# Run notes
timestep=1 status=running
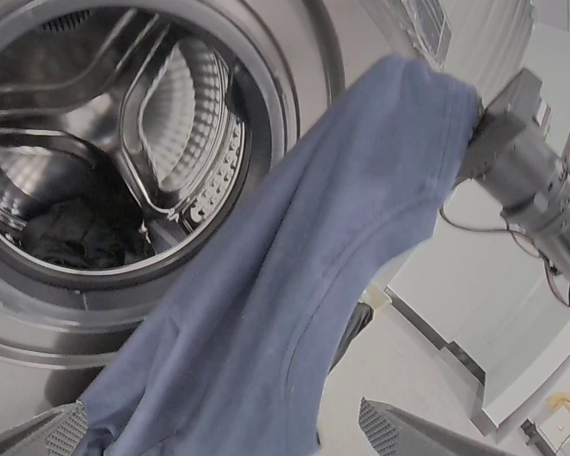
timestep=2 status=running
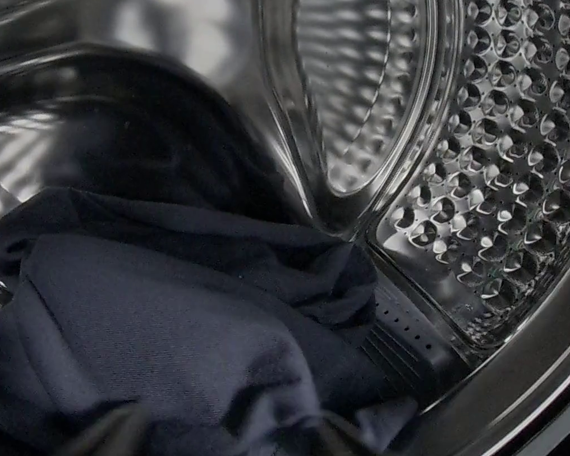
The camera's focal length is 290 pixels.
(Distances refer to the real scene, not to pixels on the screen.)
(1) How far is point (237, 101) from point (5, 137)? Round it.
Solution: Approximately 17 centimetres.
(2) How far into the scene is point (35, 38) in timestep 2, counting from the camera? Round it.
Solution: Approximately 12 centimetres.
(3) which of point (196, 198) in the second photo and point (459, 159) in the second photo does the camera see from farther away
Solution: Point (459, 159) in the second photo is the farther one.
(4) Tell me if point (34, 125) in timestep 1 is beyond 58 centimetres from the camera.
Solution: no
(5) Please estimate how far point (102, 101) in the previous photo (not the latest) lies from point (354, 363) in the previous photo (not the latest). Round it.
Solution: Close to 127 centimetres.
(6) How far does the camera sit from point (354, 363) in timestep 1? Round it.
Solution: Estimated at 119 centimetres.
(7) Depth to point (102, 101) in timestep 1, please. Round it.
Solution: Roughly 38 centimetres.
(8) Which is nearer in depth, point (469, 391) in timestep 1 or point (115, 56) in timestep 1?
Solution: I'd say point (115, 56) in timestep 1.
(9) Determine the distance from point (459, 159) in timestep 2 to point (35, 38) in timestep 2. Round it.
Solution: Somewhere around 33 centimetres.
